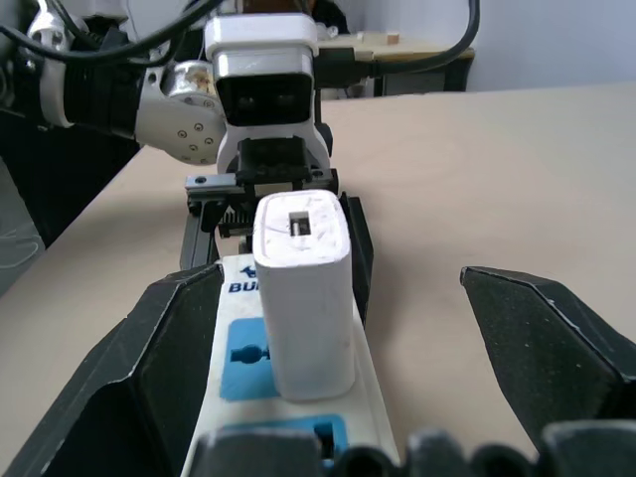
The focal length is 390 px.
Need the closer of the spot at pixel (182, 434) and the spot at pixel (352, 442) to the camera. Answer in a sentence.
Answer: The spot at pixel (182, 434) is nearer the lens.
Tell me the distance from the viewpoint to the white charger located at (303, 298). Give it in cm. A rough figure will do. Tell me briefly.
Answer: About 10 cm.
Depth of the spot at pixel (551, 298) from the viewer in cm? A rough figure will do. Tell me briefly.
Answer: 7 cm, roughly.
Which sits closer to the camera, the spot at pixel (337, 362) or the spot at pixel (386, 362), in this frame? Answer in a sentence.
Answer: The spot at pixel (337, 362) is nearer the lens.
